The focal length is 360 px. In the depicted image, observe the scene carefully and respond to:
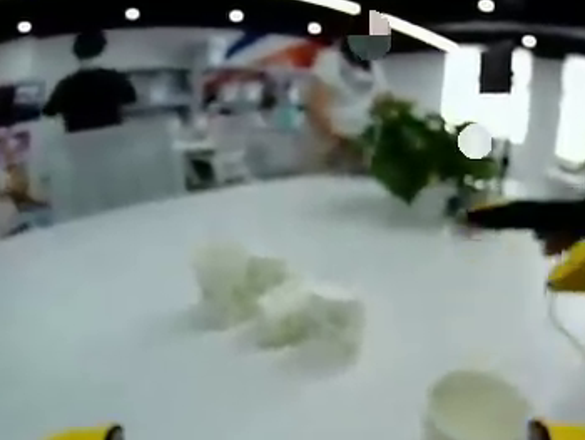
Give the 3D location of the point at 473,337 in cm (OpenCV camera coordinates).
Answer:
(23.7, 14.7, 40.5)

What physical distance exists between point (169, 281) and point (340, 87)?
1342 mm

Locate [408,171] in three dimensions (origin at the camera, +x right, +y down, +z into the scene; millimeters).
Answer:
(274, -121, 821)

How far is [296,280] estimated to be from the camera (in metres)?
0.447

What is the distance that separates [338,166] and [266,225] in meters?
0.841

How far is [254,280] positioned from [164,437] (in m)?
0.223

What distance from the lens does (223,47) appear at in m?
5.066

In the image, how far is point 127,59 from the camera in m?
4.227

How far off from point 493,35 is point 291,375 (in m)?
5.849

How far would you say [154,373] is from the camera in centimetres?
34.4

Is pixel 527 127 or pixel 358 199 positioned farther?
pixel 527 127

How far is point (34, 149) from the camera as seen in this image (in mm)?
2358

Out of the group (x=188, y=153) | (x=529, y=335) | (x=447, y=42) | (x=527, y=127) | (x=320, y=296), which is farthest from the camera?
(x=447, y=42)

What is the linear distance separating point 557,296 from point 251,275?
1.738 feet

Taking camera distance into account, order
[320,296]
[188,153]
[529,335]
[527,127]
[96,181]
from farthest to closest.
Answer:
1. [527,127]
2. [188,153]
3. [96,181]
4. [529,335]
5. [320,296]

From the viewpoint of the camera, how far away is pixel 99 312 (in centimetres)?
46.1

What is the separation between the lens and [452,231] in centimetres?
81.8

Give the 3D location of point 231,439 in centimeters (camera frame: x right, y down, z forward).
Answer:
(-5.7, 18.8, 26.6)

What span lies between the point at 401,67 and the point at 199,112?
3.695 m

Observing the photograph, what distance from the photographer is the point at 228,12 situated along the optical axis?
4837 millimetres

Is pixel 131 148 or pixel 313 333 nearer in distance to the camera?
pixel 313 333

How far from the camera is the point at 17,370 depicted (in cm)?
31.9

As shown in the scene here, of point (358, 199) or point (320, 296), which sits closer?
point (320, 296)
